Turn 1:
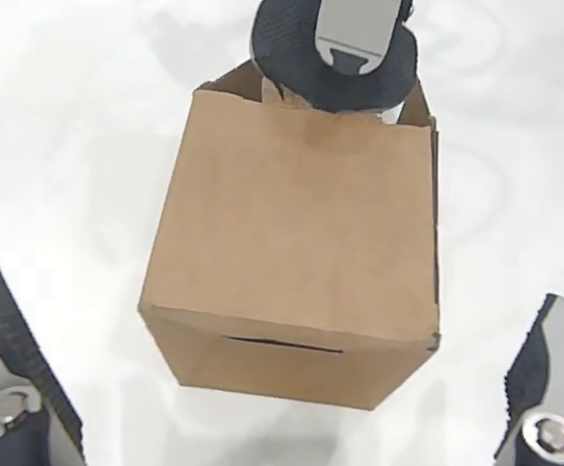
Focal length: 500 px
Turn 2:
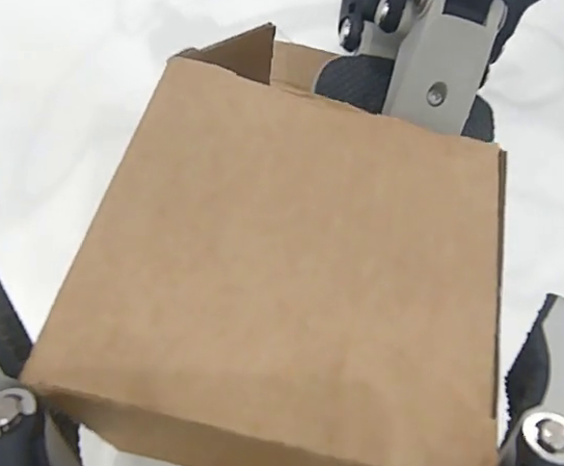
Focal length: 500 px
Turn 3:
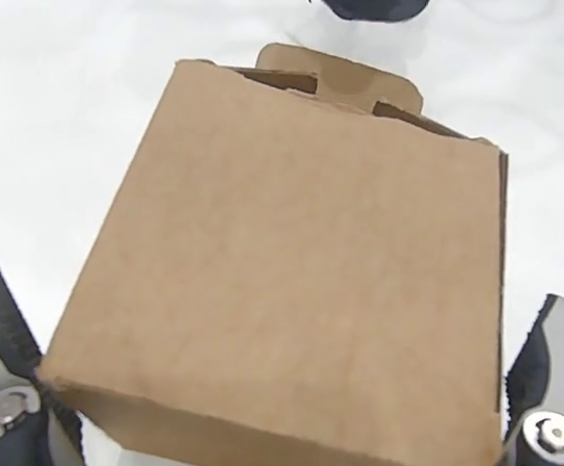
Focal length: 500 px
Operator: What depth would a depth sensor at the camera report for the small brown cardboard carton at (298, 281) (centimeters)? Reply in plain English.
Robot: From the viewpoint of this photo, the small brown cardboard carton at (298, 281) is 9.5 centimetres away.
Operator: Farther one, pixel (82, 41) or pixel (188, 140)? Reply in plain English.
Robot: In this photo, of pixel (82, 41) and pixel (188, 140), the more distant one is pixel (82, 41).
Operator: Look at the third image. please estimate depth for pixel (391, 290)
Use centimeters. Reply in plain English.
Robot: Pixel (391, 290) sits 9.6 centimetres from the camera.
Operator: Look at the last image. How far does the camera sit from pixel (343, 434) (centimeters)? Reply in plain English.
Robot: Relative to the camera, pixel (343, 434) sits at a depth of 7.9 centimetres.
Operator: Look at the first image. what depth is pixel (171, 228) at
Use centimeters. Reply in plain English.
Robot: Pixel (171, 228) lies at roughly 14.3 centimetres from the camera.
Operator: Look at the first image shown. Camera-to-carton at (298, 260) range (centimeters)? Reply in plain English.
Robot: The estimated depth of the carton at (298, 260) from the camera is 13.8 centimetres.
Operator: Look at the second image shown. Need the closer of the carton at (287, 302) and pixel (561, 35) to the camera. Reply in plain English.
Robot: Looking at the carton at (287, 302) and pixel (561, 35), what sits nearer the lens is the carton at (287, 302).
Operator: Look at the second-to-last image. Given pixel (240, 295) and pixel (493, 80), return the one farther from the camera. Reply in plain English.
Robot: Of the two, pixel (240, 295) and pixel (493, 80), the farther is pixel (493, 80).
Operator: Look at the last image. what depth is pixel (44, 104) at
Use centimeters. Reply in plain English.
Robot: The camera's distance to pixel (44, 104) comes out to 21.0 centimetres.
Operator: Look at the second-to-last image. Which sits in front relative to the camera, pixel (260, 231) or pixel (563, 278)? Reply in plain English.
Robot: Between pixel (563, 278) and pixel (260, 231), the nearer to the camera turns out to be pixel (260, 231).
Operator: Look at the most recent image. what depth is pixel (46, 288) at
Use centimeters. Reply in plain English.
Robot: Looking through the camera, pixel (46, 288) is about 16.9 centimetres away.
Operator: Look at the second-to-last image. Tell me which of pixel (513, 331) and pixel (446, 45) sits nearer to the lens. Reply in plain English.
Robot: Of pixel (513, 331) and pixel (446, 45), the camera is closer to pixel (446, 45).
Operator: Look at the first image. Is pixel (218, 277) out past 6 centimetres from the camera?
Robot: Yes.
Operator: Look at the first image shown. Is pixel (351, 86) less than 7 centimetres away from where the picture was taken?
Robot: No.
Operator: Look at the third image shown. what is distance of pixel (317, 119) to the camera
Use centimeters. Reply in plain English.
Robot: Pixel (317, 119) is at a depth of 11.9 centimetres.
